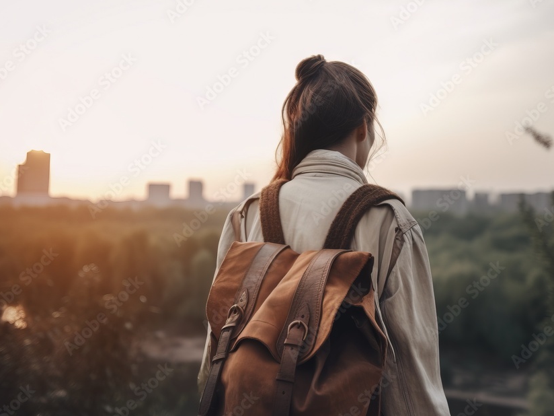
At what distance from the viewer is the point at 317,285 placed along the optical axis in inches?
33.8

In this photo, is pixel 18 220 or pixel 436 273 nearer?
pixel 18 220

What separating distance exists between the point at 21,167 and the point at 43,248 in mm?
598

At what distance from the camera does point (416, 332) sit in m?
0.93

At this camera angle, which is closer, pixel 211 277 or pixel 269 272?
pixel 269 272

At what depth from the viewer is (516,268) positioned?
4171mm

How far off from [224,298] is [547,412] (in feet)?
11.2

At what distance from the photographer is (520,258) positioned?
4.21 metres

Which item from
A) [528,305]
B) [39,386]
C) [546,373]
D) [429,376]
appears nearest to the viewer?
[429,376]

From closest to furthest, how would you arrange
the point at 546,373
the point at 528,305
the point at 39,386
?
the point at 39,386 < the point at 546,373 < the point at 528,305

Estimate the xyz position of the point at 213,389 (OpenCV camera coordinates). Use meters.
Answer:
(-0.11, 0.32, 0.85)

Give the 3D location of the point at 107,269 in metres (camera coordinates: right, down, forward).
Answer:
(-1.11, 0.40, 3.15)

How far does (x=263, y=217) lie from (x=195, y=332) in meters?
2.68

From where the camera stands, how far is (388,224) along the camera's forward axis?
98 cm

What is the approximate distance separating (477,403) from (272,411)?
159 inches

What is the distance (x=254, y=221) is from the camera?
1.17 meters

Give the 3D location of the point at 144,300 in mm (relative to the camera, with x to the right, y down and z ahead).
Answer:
(-883, 614, 3184)

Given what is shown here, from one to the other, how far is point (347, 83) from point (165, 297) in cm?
272

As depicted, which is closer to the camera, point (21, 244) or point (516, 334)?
point (21, 244)

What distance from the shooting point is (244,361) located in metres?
0.82

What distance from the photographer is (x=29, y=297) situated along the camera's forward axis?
2.67 m

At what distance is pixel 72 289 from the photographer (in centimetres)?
284

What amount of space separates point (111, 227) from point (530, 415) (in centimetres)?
336
